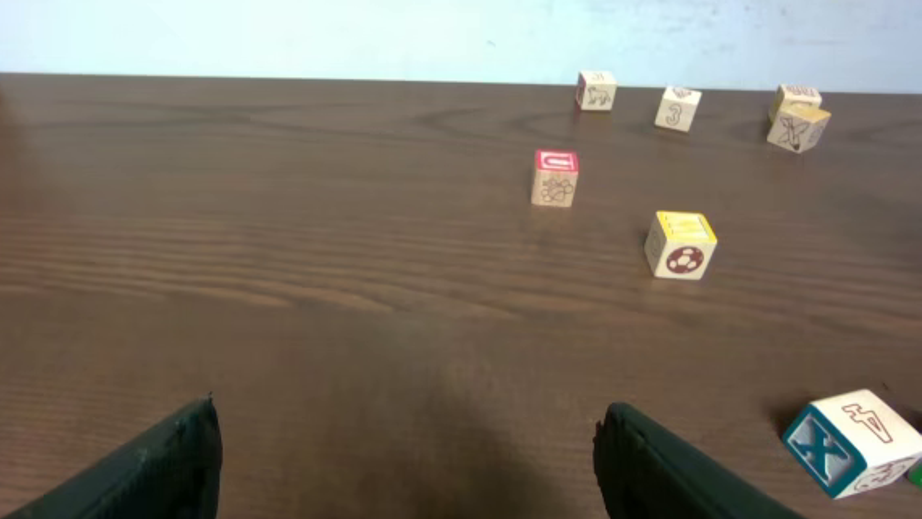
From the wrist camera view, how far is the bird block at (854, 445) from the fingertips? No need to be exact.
21 centimetres

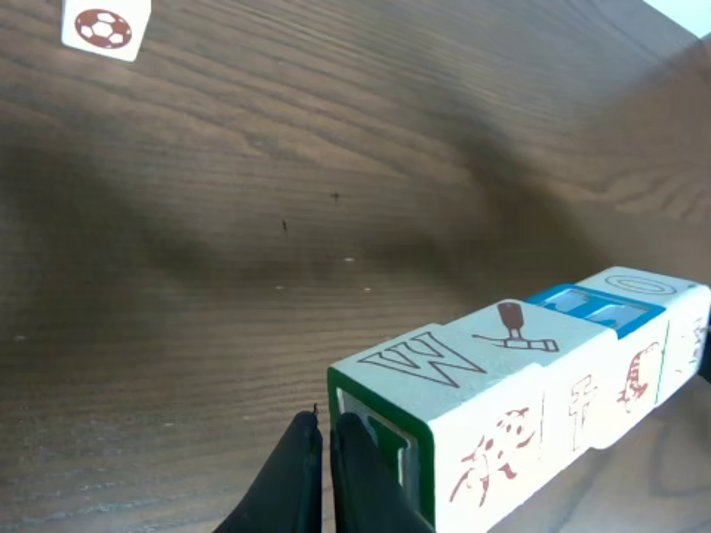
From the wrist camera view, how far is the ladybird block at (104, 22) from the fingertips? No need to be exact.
18 centimetres

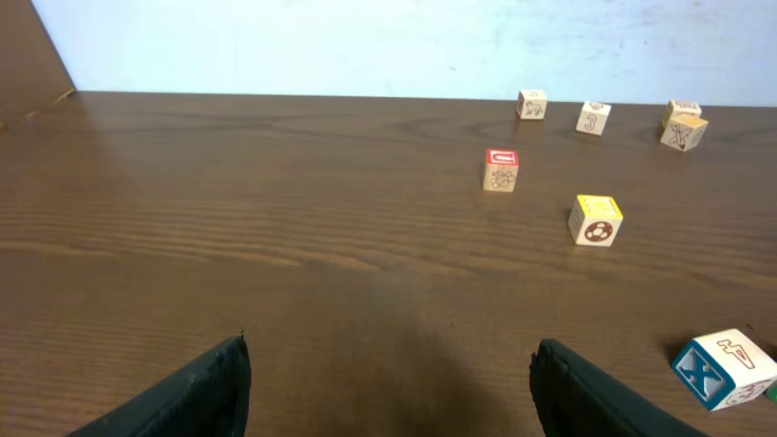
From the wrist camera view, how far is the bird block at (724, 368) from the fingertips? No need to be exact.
21 centimetres

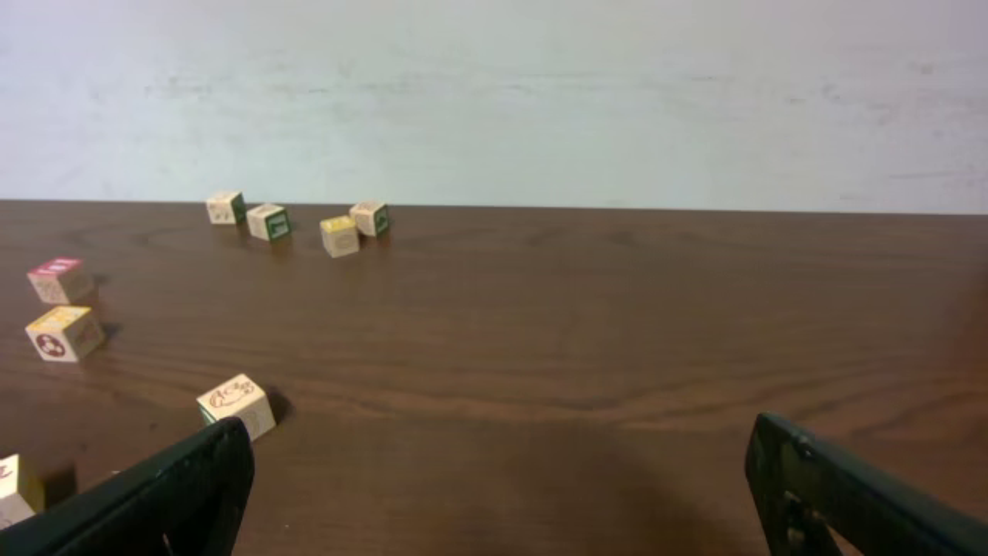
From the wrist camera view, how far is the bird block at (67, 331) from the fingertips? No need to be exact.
41 centimetres

